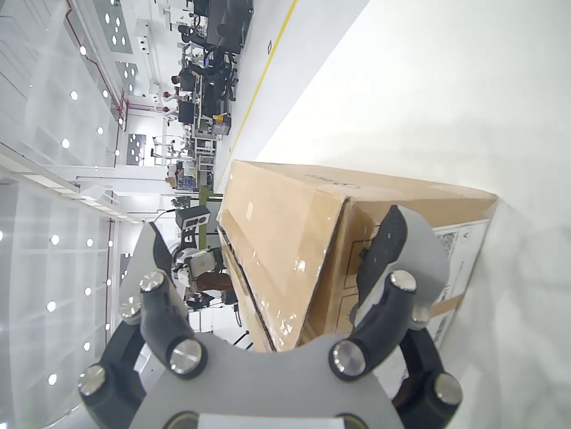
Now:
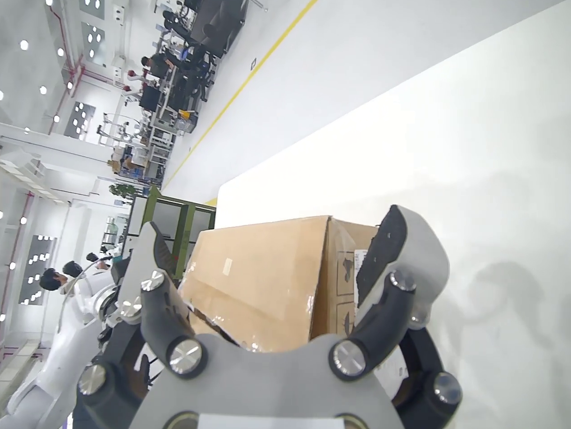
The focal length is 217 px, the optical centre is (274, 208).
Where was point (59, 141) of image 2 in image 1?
[123, 171]
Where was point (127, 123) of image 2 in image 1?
[173, 141]
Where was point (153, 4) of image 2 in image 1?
[168, 23]
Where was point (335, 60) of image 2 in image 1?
[347, 11]
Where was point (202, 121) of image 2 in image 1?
[235, 120]
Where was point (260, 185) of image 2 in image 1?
[283, 148]
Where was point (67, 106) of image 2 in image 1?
[123, 140]
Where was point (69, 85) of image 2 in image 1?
[120, 120]
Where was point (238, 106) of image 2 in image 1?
[263, 95]
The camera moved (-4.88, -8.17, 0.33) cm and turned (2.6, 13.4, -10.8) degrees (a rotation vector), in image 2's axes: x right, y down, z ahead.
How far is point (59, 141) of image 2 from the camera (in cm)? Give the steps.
In image 1: (123, 171)
Lens distortion: too large to triangulate
Depth ≈ 432.2 cm
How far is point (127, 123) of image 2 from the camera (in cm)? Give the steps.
In image 1: (173, 141)
Lens distortion: small
With the camera's turn undone = (173, 141) rotated by (-2.6, -13.4, 10.8) degrees = (122, 118)
Disparity in x = 122 - 127 = -5 px, too small to triangulate
Depth ≈ 478.4 cm
